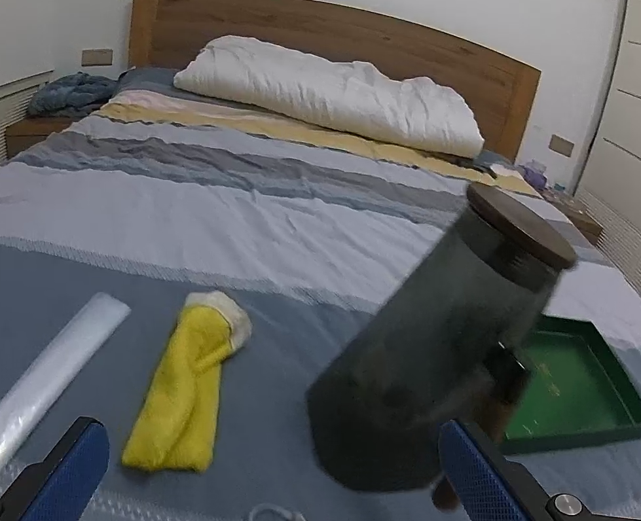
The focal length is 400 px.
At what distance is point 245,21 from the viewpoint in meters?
1.251

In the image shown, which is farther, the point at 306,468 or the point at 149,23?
the point at 149,23

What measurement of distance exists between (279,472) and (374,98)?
0.998 meters

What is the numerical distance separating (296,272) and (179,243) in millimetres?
149

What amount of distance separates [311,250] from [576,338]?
43.9cm

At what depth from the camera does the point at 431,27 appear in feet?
4.225

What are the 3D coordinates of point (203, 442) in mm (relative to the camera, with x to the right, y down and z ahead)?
(-77, 123, 247)

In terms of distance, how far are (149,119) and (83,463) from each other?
1.057m

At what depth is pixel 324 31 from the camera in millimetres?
1275

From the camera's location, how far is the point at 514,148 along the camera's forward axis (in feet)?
4.816

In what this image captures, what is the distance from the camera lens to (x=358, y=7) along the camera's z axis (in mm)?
1257

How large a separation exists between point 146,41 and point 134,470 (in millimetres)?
1525

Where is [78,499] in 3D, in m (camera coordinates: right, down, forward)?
(-0.055, 0.055, 0.069)

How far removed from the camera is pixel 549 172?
1.558 meters

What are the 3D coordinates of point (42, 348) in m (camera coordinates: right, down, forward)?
(-0.233, 0.071, 0.278)

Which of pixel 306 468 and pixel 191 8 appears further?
pixel 191 8

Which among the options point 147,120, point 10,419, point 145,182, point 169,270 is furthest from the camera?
point 147,120

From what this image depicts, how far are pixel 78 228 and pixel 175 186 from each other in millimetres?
205

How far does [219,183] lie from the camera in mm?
675

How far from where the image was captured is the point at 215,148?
0.850 meters

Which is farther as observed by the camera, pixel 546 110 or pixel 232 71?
pixel 546 110

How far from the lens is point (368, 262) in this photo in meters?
0.544

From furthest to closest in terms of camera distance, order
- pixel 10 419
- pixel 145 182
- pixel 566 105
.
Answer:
1. pixel 566 105
2. pixel 145 182
3. pixel 10 419
